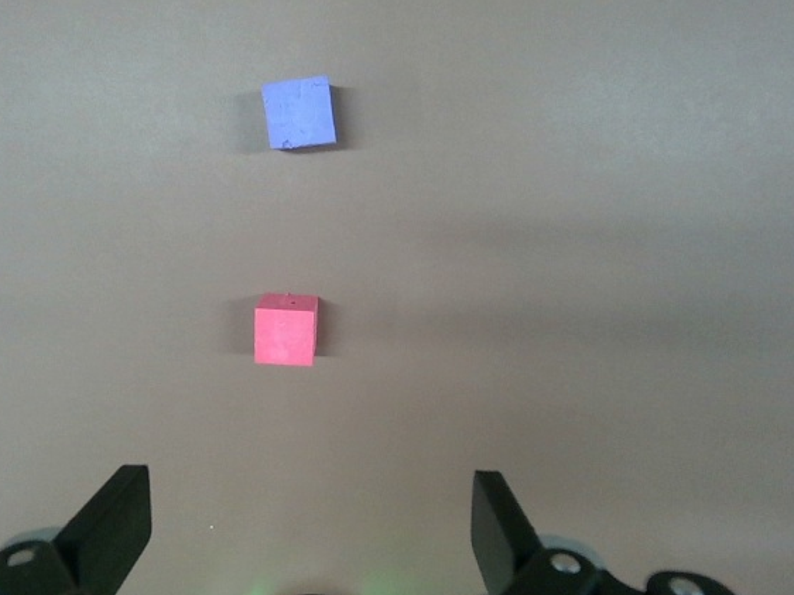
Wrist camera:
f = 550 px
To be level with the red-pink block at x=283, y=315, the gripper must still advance 0.389 m.
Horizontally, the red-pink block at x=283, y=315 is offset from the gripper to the left.
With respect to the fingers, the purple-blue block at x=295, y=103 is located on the left.
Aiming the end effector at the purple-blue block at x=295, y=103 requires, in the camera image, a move up.
